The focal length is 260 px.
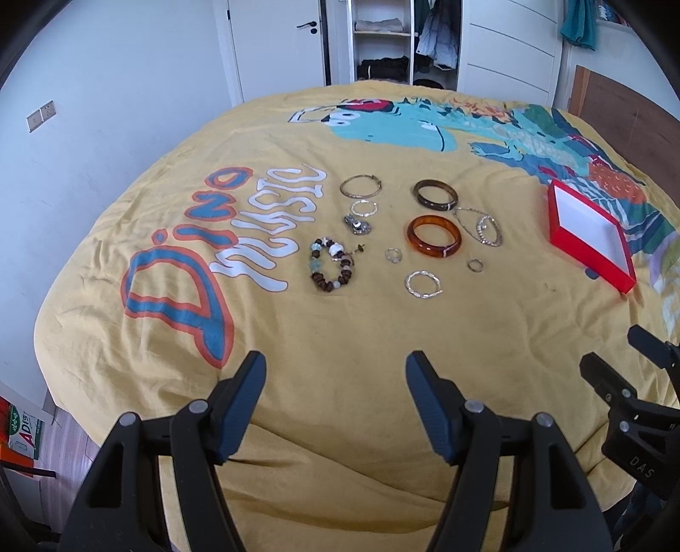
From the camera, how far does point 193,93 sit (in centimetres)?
134.2

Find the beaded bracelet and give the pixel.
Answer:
(332, 263)

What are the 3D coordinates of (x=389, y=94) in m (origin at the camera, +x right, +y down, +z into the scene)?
(0.211, -0.773, 0.830)

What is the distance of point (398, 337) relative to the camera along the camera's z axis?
23.9 centimetres

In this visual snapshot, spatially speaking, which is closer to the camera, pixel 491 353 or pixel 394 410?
pixel 394 410

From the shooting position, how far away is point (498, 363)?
0.214 meters

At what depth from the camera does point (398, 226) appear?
34.6 cm

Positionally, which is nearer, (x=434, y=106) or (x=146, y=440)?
(x=146, y=440)

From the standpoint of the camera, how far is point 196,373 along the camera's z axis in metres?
0.214

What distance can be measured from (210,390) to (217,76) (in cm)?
247.2

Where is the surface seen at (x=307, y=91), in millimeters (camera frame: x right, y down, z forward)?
(-136, -919, 974)

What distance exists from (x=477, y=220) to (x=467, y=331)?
20.1 cm

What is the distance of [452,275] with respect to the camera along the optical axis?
287 mm

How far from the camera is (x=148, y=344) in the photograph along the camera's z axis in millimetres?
223

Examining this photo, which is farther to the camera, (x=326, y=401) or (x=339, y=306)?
(x=339, y=306)

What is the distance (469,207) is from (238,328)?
0.375m

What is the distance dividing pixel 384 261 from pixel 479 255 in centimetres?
13.2

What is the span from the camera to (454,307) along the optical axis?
25.9 centimetres
